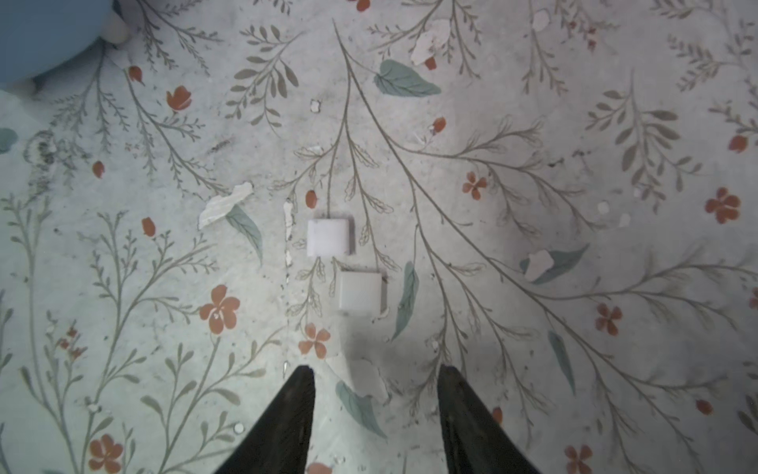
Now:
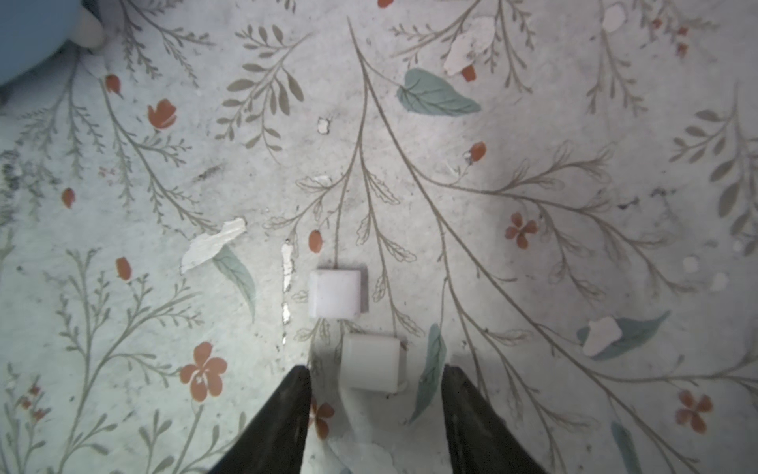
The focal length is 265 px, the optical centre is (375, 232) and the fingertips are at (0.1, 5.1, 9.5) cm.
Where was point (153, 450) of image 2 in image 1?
[178, 377]
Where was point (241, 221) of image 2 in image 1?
[249, 184]
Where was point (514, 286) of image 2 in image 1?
[471, 229]
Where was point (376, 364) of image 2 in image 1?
[363, 295]
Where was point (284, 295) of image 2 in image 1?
[286, 243]
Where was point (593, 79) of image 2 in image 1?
[526, 67]
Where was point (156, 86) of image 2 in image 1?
[173, 75]
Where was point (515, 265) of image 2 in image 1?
[471, 212]
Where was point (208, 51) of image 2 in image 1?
[217, 46]
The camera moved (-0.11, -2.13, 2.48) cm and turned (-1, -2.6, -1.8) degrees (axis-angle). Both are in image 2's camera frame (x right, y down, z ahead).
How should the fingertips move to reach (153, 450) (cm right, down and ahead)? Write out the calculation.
Match in image 1: (178, 377)
Lens distortion: small
With the camera's turn undone = (178, 377) rotated by (1, 2.6, 1.8) degrees = (194, 361)
Parallax in y = 361 − 450 = -89 px
Pixels from centre = 361 − 232 = 129 px
Depth = (focal length × move down − pixels from centre × move ahead) ÷ parallax = (265 × (-2.13) − 129 × 2.48) ÷ (-89) = (-564.45 − 319.92) ÷ (-89) = -884.37 ÷ (-89) = 9.9 cm
Right of the camera ≈ -8.4 cm
Down from the camera ≈ 7.7 cm
Offset = (right, down, depth) − fingertips = (-8.4, 7.7, 9.9) − (0.1, 5.1, 9.5) = (-8.5, 2.6, 0.4) cm
Would closing now pinch that exact spot? no
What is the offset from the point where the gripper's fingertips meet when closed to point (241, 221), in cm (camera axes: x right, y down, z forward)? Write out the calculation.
Match in image 1: (249, 184)
Lens distortion: small
With the camera's turn undone = (249, 184) rotated by (1, 2.6, 1.8) degrees = (265, 177)
Parallax in y = 177 − 221 = -44 px
Pixels from centre = 177 − 232 = -55 px
Depth = (focal length × move down − pixels from centre × move ahead) ÷ parallax = (265 × (-2.13) − (-55) × 2.48) ÷ (-44) = (-564.45 − (-136.4)) ÷ (-44) = -428.05 ÷ (-44) = 9.7 cm
Right of the camera = (x − centre x) × depth ÷ focal length = (241 − 375) × 9.7 ÷ 265 = -4.9 cm
Down from the camera = (y − centre y) × depth ÷ focal length = (221 − 232) × 9.7 ÷ 265 = -0.4 cm
Offset = (right, down, depth) − fingertips = (-4.9, -0.4, 9.7) − (0.1, 5.1, 9.5) = (-5.0, -5.5, 0.2) cm
Would closing now pinch that exact spot? no
